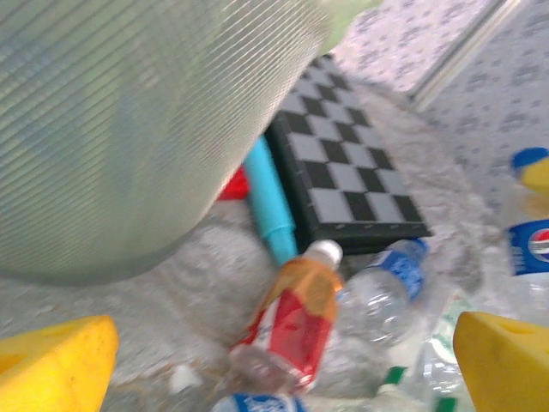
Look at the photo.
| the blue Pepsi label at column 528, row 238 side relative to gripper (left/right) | right |
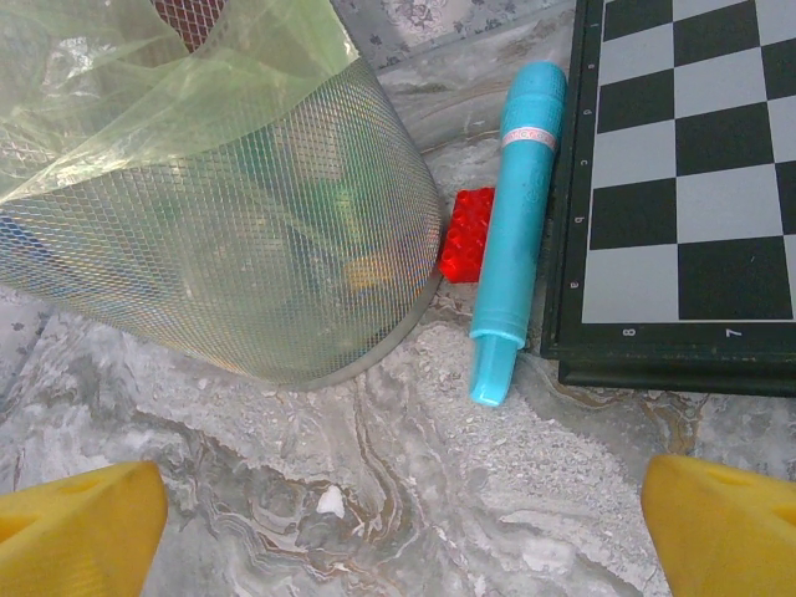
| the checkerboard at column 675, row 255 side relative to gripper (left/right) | right |
